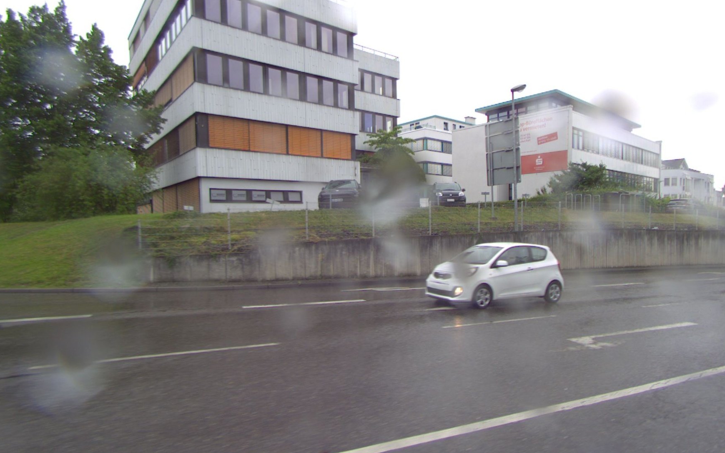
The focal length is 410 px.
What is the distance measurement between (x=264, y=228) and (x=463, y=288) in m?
7.29

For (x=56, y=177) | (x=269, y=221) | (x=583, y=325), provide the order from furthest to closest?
(x=56, y=177), (x=269, y=221), (x=583, y=325)

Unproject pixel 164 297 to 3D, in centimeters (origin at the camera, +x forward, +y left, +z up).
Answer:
(1186, 576, -200)

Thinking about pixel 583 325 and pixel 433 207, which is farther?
pixel 433 207

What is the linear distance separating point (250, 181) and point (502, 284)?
1711cm

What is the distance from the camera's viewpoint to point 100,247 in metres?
12.4

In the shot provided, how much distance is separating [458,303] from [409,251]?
5.83m

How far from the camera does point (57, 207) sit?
16754 mm

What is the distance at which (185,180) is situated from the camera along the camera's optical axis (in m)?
23.3

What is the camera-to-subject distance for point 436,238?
16.0 metres

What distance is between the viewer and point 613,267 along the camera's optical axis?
20.4 metres

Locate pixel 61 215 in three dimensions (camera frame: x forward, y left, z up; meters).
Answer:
(16.54, 12.17, 0.43)

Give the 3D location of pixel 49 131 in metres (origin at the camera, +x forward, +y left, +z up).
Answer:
(19.23, 14.59, 4.24)

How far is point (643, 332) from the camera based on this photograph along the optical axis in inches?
269

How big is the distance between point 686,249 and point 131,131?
32.1 meters

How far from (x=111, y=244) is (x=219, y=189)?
33.3 feet

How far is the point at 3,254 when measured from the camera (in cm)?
1247

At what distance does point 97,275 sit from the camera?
1145 cm

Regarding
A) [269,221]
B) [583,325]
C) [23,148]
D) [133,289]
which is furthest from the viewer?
[23,148]

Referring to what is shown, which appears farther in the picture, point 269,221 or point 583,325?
point 269,221

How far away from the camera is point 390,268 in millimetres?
15054

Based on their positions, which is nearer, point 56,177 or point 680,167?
point 56,177

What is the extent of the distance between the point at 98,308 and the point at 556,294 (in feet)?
41.7
